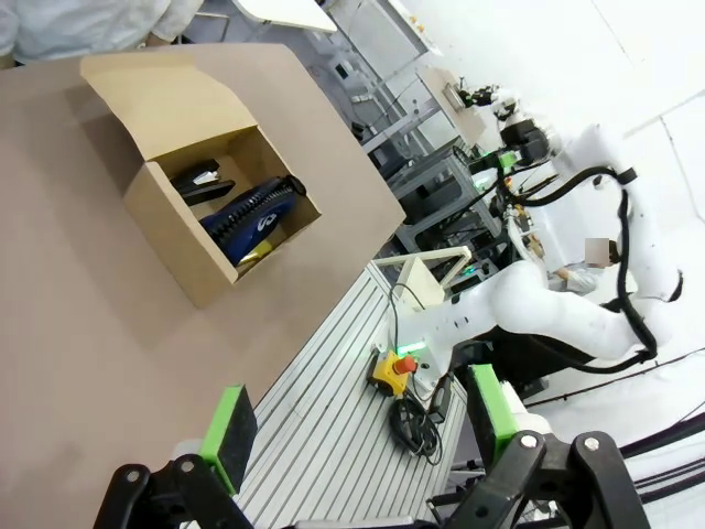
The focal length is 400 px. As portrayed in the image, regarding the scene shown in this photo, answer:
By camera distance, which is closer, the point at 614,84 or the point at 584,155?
the point at 584,155

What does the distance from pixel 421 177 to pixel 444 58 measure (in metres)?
1.935

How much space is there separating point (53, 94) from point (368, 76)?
3.846 metres

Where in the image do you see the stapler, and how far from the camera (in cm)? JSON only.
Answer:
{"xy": [199, 181], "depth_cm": 54.6}

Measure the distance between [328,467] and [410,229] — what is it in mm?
2153

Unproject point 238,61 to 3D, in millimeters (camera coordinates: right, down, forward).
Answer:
(-255, -459, 767)

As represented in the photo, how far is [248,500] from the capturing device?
545 millimetres

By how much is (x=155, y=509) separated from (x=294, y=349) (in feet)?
1.645

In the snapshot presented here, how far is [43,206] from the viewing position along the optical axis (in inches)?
14.12

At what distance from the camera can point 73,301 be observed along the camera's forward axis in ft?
1.173

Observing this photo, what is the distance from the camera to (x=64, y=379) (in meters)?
0.318

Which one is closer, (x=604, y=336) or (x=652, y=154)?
(x=604, y=336)

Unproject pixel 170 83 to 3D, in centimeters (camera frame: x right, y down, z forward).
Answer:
(-27.0, -27.4, 49.6)

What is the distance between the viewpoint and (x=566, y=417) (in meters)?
2.554

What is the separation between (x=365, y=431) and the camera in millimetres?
813

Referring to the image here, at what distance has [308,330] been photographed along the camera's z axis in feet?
2.052

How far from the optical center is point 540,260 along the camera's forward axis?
2.518 metres
